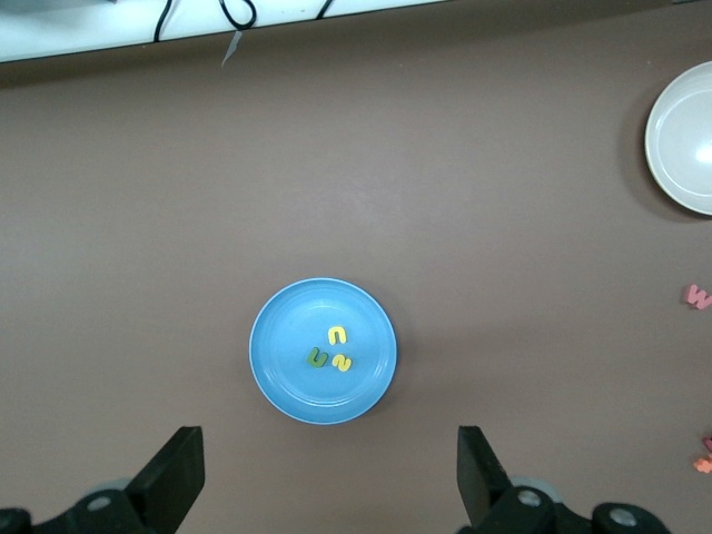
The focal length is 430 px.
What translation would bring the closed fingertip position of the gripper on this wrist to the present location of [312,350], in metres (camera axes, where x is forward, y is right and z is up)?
(0.429, -0.055, -0.046)

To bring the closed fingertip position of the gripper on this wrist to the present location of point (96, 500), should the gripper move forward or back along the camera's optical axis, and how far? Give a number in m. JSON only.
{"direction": "back", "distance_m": 0.061}

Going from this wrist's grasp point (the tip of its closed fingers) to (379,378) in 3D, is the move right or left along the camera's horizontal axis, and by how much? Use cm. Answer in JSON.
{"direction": "right", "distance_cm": 3.8}

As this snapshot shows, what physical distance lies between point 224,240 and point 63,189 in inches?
9.67

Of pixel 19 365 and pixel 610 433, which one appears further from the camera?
pixel 19 365

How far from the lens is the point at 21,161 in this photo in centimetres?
61.3

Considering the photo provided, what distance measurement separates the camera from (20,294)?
620 mm

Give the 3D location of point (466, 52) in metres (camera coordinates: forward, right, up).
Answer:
(0.577, 0.144, 0.295)

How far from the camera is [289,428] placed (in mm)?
608

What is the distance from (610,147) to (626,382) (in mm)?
318

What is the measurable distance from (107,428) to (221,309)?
0.808 feet

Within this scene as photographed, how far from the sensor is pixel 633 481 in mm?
586

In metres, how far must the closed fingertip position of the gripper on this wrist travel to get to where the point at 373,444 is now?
0.475

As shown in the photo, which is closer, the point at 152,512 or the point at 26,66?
the point at 152,512

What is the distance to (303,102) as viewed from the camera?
59.1 cm

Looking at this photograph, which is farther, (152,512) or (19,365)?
(19,365)

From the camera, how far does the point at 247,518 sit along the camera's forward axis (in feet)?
2.019

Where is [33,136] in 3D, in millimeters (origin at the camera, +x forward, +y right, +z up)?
(612, -466, 194)

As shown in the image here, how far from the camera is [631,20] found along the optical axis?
1.853 ft

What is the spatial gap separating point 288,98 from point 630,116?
0.460 m

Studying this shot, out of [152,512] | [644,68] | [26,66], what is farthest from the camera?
[26,66]

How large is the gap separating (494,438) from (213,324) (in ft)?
1.392

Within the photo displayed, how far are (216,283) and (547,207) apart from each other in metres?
0.467

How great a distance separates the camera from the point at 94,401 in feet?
2.036

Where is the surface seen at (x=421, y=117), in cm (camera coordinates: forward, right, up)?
(58.3, 8.4, 21.0)

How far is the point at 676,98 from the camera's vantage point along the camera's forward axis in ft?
1.812

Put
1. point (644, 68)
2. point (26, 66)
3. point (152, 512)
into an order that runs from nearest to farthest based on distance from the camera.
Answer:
point (152, 512), point (644, 68), point (26, 66)
